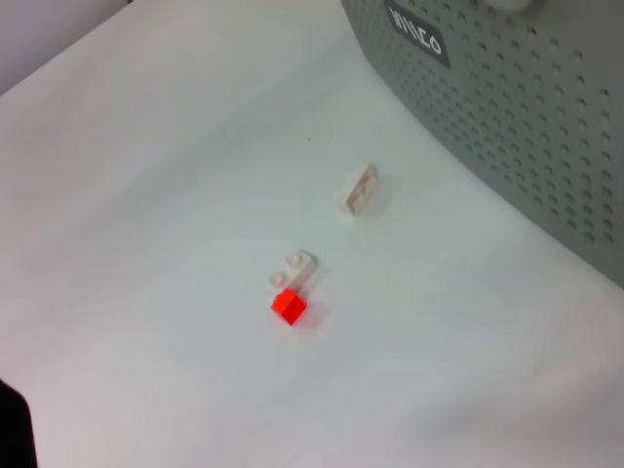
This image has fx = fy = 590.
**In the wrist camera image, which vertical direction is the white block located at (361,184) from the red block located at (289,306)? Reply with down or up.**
up

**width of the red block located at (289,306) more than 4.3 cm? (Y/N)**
N

